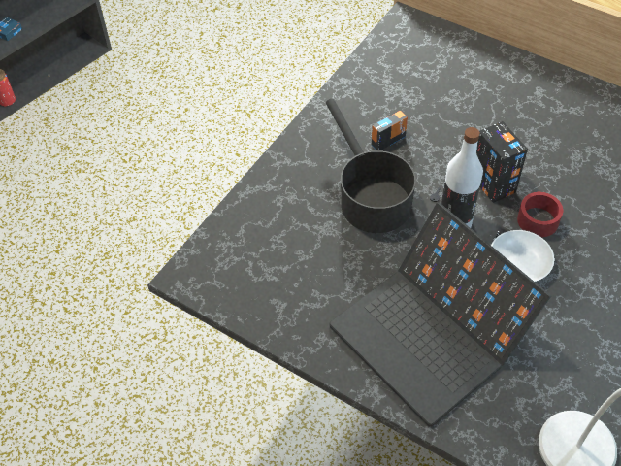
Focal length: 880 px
The laptop measures 0.35 m across.
The real-world width of the box near <389, 130> is close to 0.10 m.
The Euclidean distance from the laptop near <442, 317> to the box near <389, 130> measures 0.51 m.
From the bottle near <464, 180> to the bowl near <526, 252> it is 0.25 m.
